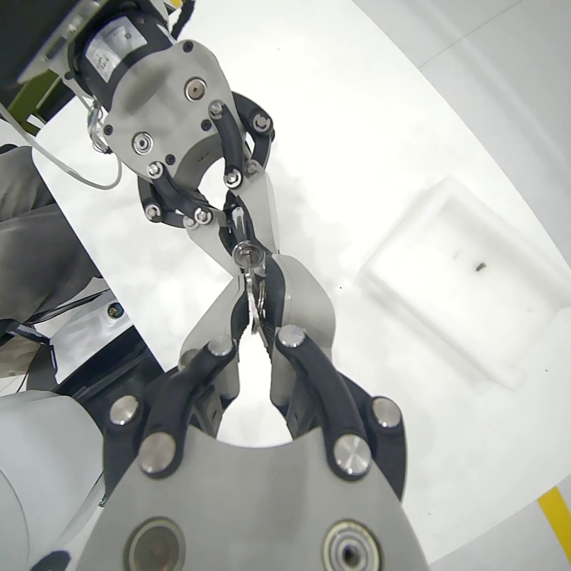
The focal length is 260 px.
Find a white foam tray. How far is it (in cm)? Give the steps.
Location: (475, 282)
Edges: (426, 341), (519, 231)
Apparent size = sqrt((519 - 426)**2 + (341 - 231)**2) = 144 px
Real size ~ 19.1 cm
Depth = focal length * real size / apparent size = 260 * 19.1 / 144 = 34.5 cm
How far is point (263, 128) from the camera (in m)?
0.14
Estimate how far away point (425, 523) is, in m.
0.37
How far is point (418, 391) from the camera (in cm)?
37.2
